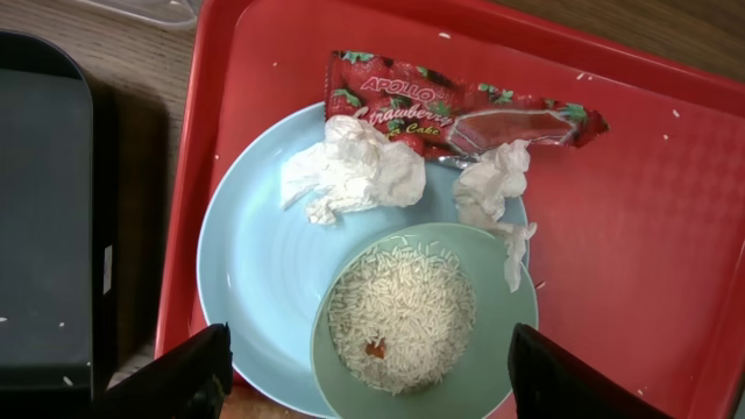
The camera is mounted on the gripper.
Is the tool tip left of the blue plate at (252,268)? No.
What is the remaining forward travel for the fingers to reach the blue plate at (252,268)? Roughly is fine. Around 10 cm.
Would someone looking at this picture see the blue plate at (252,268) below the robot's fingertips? No.
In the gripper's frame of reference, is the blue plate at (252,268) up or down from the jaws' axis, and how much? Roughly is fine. 5 cm down.
